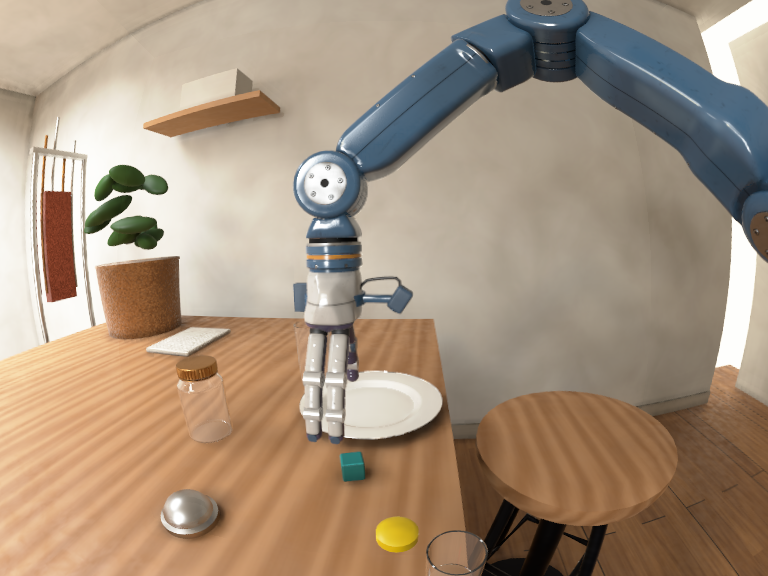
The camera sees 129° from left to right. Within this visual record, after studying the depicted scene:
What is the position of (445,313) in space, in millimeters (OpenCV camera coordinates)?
(290, 120, 1586)

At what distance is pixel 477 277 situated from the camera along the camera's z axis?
1544mm

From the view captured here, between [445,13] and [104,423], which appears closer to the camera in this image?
[104,423]

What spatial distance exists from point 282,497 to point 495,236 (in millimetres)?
1406

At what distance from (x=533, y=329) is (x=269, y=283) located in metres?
1.333

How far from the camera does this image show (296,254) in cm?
161.0

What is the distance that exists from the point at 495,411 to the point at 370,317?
0.978 metres

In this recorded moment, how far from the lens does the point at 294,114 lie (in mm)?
1498

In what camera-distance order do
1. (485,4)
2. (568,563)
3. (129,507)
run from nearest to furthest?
(129,507) → (568,563) → (485,4)

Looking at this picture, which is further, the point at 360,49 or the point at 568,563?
the point at 360,49

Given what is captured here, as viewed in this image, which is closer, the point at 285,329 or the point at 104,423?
the point at 104,423

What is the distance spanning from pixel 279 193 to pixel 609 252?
167.7 cm

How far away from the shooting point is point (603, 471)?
43.8cm

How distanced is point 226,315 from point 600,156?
212.3 cm

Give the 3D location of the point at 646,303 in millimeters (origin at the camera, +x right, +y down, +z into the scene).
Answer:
(1427, 84, 1468)

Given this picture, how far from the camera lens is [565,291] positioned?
1.510 meters

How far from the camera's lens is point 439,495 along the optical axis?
364mm

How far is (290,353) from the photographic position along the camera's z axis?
35.33 inches

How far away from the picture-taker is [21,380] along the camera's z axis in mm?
532

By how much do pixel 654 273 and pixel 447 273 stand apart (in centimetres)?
117.7

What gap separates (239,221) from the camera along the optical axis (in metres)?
1.612

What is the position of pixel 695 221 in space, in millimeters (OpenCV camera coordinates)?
(1796, -383, 1355)

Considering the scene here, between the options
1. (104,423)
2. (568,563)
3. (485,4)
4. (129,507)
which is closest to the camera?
(129,507)
